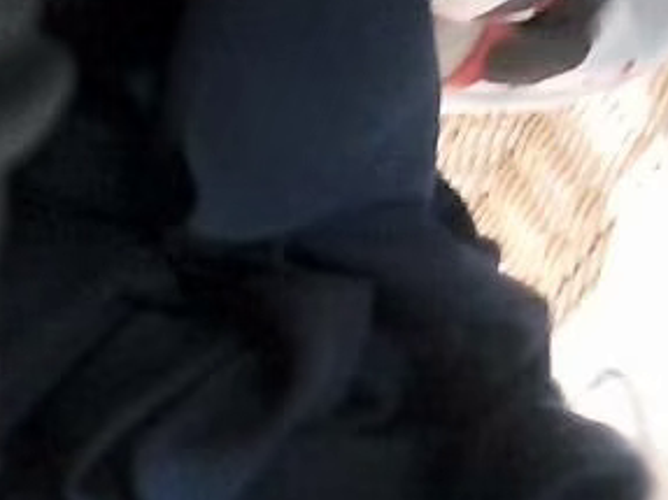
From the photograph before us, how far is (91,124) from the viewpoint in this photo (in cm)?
10.9

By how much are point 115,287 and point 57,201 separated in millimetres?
16

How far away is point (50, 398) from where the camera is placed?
100 millimetres

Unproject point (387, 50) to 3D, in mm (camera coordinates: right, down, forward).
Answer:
(7, -30, 117)

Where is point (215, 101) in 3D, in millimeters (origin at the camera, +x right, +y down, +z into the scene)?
(-17, -22, 108)

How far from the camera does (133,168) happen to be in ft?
0.361

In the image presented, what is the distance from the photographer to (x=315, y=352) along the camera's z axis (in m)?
0.107

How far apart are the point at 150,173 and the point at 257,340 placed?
0.100 ft

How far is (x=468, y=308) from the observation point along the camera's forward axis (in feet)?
0.397

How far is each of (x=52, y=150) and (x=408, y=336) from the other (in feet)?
0.204

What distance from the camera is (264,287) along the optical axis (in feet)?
0.366

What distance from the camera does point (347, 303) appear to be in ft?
0.370

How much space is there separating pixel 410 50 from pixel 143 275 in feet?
0.174

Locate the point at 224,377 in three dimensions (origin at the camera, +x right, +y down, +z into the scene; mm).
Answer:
(-16, 19, 107)

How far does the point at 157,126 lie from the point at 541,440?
0.073 m

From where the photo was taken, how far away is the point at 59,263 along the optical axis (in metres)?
0.103

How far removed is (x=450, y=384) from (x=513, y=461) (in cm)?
1.4

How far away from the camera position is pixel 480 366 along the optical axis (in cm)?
12.0
